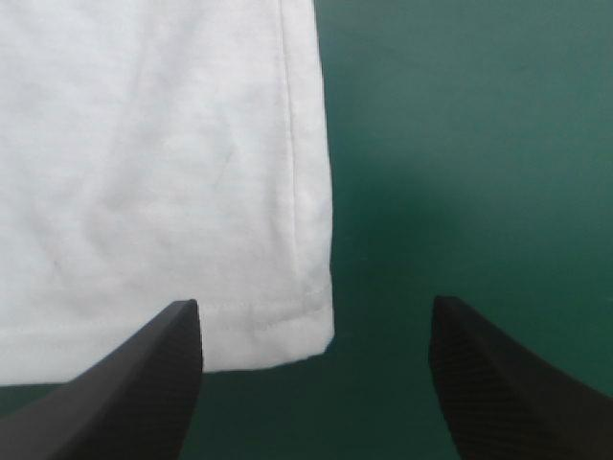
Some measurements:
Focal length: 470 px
Input: How much distance separates the camera from pixel [71, 68] in meters? Return JSON.
Output: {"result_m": 0.137}
Input: For this image, is the camera closer to pixel [306, 26] or not, when compared with pixel [223, 333]? Return JSON.
Output: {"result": true}
Input: Give the depth of pixel [261, 122] relative to the camera. (in meters) Return JSON.
Output: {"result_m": 0.143}
Input: Can you tell how far pixel [29, 167] is from the camera in meters? Return JSON.
Output: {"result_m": 0.144}
Input: Depth of pixel [183, 246] from the viewer in meters? Return JSON.
Output: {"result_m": 0.150}
Input: What is the depth value of pixel [531, 405] in meters? Return JSON.
Output: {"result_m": 0.072}
